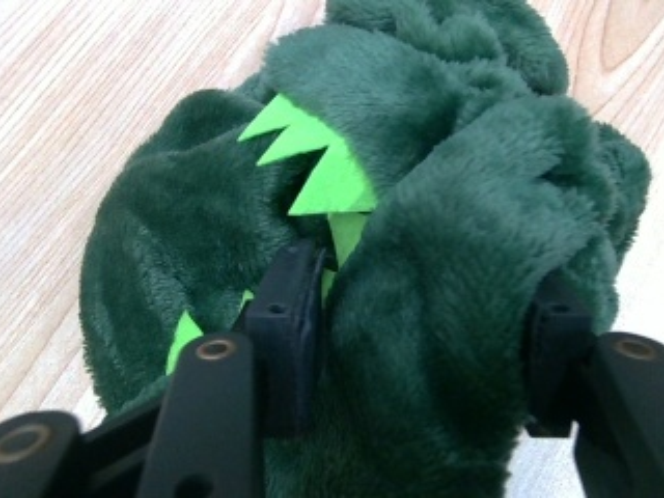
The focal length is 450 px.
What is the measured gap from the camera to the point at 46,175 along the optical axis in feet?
0.57

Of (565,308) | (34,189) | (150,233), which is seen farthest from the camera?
(34,189)

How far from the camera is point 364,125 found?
0.08m

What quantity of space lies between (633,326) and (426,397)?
0.13 meters

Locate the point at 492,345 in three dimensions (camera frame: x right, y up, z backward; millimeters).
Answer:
(27, -16, -73)

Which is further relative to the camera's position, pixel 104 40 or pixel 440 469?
pixel 104 40

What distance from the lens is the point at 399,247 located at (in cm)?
8.0

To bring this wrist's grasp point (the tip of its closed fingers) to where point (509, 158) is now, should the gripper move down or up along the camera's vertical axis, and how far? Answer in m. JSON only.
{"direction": "up", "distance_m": 0.023}

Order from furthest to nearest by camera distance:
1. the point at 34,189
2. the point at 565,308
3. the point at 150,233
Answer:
the point at 34,189
the point at 150,233
the point at 565,308

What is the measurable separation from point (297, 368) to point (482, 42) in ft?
0.25

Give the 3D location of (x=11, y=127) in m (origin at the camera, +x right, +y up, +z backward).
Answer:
(-0.123, 0.047, -0.178)

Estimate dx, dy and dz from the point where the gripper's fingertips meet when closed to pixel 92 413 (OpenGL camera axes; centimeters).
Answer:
(-9.8, -5.0, -4.6)

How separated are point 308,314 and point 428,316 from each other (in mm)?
21

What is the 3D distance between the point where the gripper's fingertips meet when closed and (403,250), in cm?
3.4

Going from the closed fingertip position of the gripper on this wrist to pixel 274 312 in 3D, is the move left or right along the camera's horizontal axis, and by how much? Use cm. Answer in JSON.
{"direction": "left", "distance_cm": 2.4}

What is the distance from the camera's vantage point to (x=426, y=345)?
7.8cm

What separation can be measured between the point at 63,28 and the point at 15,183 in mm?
66

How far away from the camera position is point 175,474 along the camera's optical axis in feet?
0.16

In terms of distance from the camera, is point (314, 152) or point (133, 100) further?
point (133, 100)

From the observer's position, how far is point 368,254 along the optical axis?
0.274ft

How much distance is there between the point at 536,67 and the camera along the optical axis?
0.10m

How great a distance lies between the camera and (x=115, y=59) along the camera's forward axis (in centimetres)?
18.2

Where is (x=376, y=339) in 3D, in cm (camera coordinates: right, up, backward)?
(0.8, -1.6, -8.1)

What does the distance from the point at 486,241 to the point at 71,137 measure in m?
0.17

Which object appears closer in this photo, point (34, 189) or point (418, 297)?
point (418, 297)

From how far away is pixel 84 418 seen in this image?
159mm

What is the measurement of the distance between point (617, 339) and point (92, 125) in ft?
0.61
